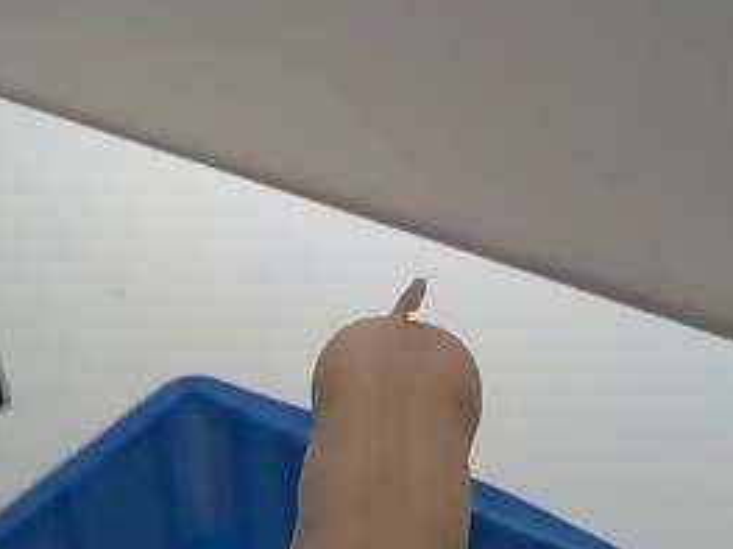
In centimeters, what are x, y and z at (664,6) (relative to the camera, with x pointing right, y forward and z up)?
(13.3, 49.8, 11.9)

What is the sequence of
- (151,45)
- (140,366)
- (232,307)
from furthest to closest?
1. (151,45)
2. (232,307)
3. (140,366)

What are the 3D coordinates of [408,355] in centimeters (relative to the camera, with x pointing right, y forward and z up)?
(0.7, 17.9, -1.3)

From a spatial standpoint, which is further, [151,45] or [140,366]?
[151,45]

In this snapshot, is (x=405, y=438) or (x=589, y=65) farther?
(x=589, y=65)

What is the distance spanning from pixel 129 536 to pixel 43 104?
47.0 cm

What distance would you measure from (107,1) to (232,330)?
0.27 meters

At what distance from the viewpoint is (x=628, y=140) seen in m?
0.54

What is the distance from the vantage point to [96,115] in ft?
2.47

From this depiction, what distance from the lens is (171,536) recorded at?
40.6cm

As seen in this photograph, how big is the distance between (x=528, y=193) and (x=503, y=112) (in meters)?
0.04

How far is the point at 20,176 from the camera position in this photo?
68.6 cm

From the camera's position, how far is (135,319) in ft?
1.82

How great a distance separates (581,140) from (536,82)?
0.04 meters

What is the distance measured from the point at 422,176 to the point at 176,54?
182 millimetres

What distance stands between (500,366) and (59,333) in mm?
218

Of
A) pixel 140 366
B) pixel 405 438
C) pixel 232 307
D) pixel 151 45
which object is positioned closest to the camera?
pixel 405 438

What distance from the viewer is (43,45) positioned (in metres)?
0.75

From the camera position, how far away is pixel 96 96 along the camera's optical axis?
0.74m

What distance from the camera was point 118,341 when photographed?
1.767 ft

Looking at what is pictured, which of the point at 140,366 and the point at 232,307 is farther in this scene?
the point at 232,307

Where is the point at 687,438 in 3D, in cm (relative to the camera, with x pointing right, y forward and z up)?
(14.0, 48.0, -7.2)

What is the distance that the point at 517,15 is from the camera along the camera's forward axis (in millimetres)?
541
